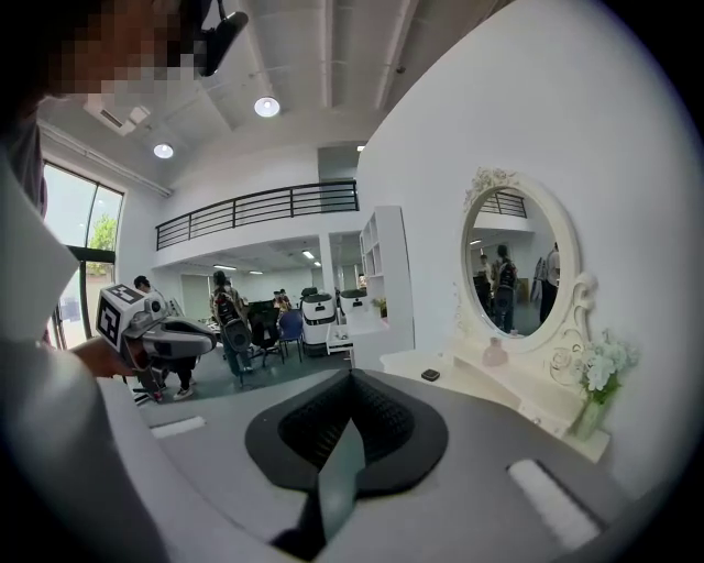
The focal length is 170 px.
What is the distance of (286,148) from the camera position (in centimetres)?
358.4

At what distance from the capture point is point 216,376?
76.83 inches

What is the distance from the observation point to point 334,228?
138.91 inches

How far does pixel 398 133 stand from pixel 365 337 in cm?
186.2

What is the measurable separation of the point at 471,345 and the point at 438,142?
111.5cm

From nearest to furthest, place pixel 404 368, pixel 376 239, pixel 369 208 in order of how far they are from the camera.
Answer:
pixel 404 368, pixel 376 239, pixel 369 208

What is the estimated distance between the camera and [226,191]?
3412mm

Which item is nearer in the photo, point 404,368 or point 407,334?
point 404,368

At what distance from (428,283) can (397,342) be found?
66.1 centimetres

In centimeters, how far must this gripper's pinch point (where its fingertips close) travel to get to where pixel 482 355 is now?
78.6

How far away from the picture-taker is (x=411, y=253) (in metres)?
1.39

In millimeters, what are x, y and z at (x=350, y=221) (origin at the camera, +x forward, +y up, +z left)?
(3557, 1395, 26)

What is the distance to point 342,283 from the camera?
17.733ft

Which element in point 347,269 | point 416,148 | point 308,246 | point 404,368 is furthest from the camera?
point 347,269

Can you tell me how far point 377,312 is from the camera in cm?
204.6

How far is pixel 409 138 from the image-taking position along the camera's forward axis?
987 millimetres

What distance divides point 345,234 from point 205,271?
4.74 m

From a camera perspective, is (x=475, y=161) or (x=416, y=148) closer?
(x=475, y=161)

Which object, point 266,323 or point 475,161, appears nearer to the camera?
point 475,161

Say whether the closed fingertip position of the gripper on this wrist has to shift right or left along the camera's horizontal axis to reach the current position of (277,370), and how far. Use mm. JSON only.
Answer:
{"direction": "left", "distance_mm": 1122}

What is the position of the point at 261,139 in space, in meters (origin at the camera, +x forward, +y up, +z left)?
(3.355, 3.997, 2.482)

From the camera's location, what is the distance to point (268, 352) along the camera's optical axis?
2.73 metres

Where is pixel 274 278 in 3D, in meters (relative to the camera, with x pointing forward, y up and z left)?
(5.499, 0.187, 2.699)

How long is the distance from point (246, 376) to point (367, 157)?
12.745ft

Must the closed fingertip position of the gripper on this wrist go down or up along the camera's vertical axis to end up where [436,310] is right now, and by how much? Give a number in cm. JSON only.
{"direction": "down", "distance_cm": 13.3}

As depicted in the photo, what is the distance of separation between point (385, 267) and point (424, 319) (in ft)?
1.83

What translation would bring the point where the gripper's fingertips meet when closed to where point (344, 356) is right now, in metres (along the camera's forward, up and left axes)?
(2.458, -1.131, 0.101)
